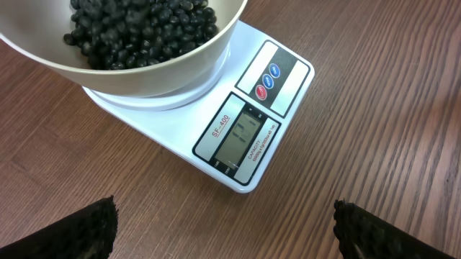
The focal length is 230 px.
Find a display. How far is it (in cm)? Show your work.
Location: (231, 152)
Edges: (224, 163), (253, 117)
Size in pixels = √((253 − 224)² + (163 − 117)²) = 54 px
True size ≈ 5.0 cm
Distance from the camera = focal length × true size / size in pixels = 230 × 5.0 / 54 = 21.3 cm
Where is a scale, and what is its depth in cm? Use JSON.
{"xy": [220, 121], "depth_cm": 20.8}
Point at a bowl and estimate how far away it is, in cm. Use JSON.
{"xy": [36, 24], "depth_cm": 16.9}
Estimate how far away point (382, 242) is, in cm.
7.0
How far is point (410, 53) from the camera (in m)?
0.28
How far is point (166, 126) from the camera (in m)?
0.20
